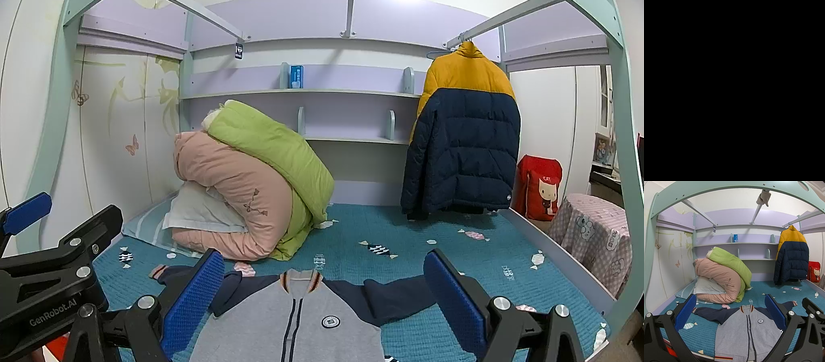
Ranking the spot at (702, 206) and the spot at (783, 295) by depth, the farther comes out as the spot at (702, 206).
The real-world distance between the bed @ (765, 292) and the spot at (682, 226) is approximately 1413 mm.
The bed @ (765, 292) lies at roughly 1039 mm from the camera.
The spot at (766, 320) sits 585 mm from the camera.
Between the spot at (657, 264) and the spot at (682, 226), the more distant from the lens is the spot at (682, 226).
